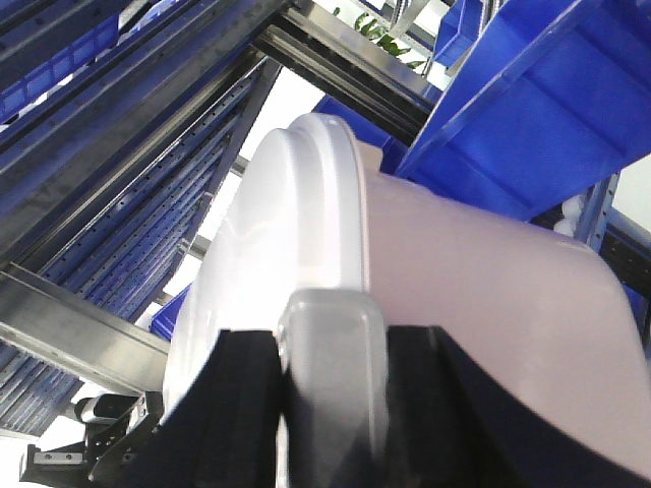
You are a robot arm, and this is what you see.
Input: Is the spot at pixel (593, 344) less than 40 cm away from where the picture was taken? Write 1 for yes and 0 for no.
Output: 1
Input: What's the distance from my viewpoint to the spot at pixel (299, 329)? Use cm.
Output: Its depth is about 10.0 cm.
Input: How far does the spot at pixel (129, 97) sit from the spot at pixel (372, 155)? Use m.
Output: 0.448 m
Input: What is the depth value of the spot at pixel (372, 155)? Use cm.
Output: It's roughly 17.7 cm from the lens.
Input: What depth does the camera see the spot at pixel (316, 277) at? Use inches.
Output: About 4.9 in.
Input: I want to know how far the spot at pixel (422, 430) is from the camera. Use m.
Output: 0.079 m.
